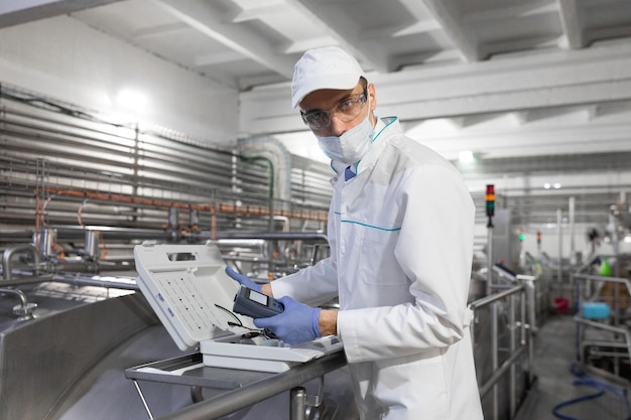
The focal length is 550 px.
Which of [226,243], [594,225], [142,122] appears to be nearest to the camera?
[226,243]

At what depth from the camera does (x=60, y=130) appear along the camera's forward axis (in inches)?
154

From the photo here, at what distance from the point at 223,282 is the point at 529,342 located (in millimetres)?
3381

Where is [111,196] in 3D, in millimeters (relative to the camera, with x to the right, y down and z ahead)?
(-1408, -90, 3799)

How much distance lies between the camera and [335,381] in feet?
4.53

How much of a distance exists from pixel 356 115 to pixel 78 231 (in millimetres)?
2100

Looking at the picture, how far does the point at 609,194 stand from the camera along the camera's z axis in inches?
301

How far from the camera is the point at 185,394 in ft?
4.30

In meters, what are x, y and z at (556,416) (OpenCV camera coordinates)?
(1.45, 1.24, 3.31)

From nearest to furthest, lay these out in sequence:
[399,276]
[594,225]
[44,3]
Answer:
[399,276] < [44,3] < [594,225]

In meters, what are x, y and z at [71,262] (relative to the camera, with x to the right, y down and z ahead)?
(-1.06, 0.23, 2.39)

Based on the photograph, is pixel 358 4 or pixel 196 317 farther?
pixel 358 4

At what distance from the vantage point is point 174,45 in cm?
495

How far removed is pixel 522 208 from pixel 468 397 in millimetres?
7456

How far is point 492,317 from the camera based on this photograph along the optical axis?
279cm

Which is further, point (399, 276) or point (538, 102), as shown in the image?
point (538, 102)

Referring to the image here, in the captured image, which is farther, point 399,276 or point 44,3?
point 44,3

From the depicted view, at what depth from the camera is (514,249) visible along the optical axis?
20.1 ft

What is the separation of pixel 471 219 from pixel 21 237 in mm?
2890

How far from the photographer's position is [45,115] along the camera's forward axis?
3.93 meters

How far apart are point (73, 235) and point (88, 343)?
1.69m

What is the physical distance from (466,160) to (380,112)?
2203 millimetres

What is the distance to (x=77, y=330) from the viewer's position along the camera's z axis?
54.8 inches
